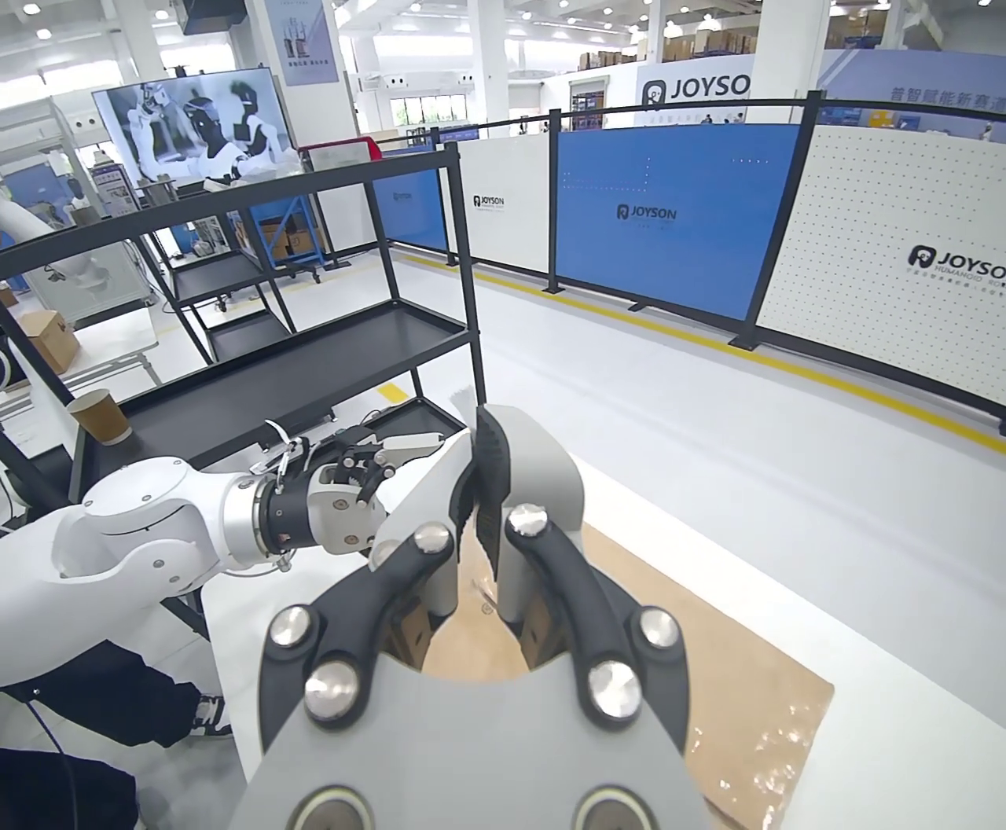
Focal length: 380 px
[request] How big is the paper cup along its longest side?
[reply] Probably 9.6 centimetres.
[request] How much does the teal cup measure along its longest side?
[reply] I can't see the teal cup here.
